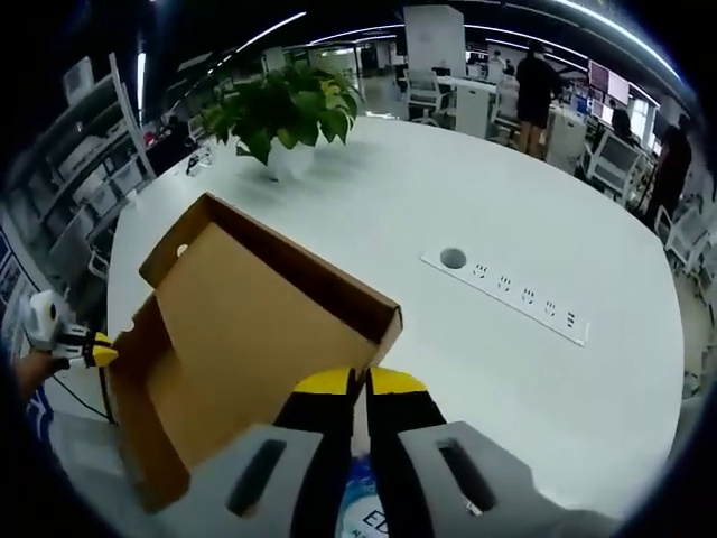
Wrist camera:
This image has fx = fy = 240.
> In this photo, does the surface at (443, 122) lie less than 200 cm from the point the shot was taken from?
No
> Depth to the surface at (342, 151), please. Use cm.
About 63.8 cm
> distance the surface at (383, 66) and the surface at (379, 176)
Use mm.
About 5502 mm
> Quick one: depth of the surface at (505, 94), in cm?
About 175.3 cm
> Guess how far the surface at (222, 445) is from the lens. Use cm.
About 12.0 cm
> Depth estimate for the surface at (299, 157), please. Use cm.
About 52.5 cm
